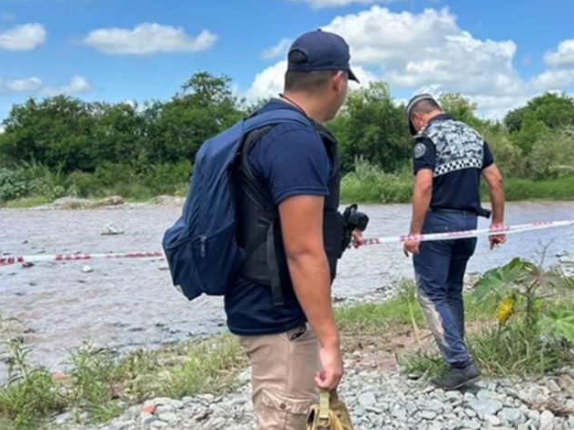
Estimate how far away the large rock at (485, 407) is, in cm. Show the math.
Edges: (469, 406), (502, 403)
Real size ≈ 18.0 cm
Size in pixels = √((502 − 469)² + (406 − 403)²) = 33 px
Focal length ≈ 710 px
Distance from the camera = focal length × real size ÷ size in pixels = 710 × 18.0 ÷ 33 = 387.3 cm
